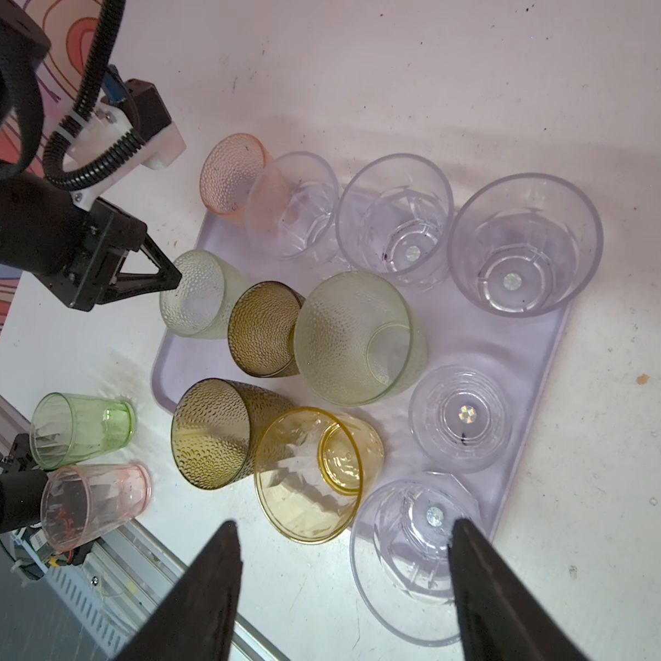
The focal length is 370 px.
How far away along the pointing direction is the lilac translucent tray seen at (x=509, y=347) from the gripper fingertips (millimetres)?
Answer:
192 millimetres ahead.
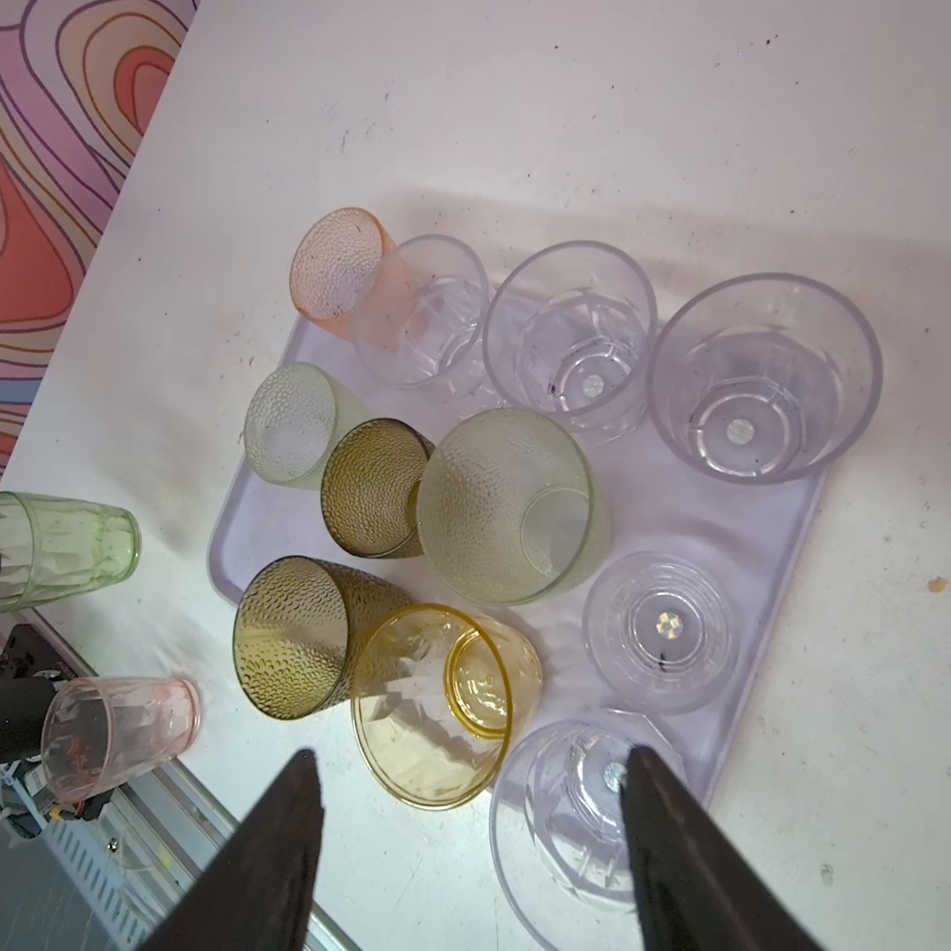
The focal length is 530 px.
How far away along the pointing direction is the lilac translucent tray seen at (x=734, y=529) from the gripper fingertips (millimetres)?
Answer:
178 millimetres ahead.
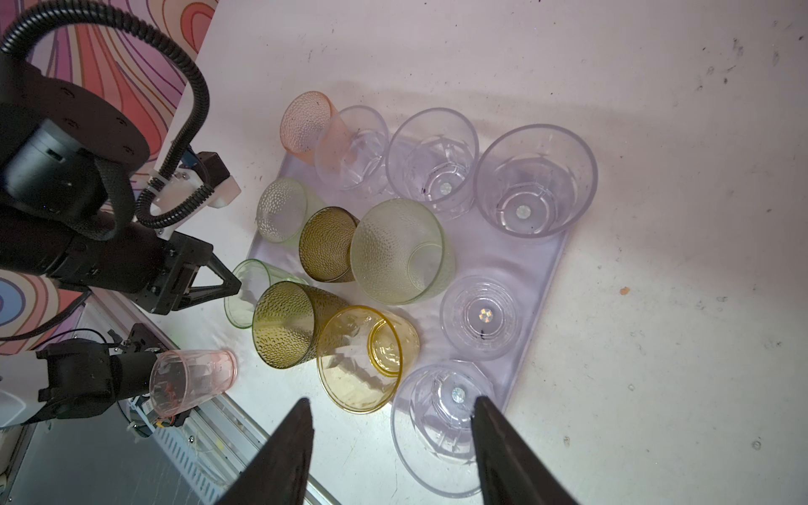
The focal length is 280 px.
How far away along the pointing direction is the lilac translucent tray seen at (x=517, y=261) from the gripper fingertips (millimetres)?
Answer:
187 millimetres ahead.
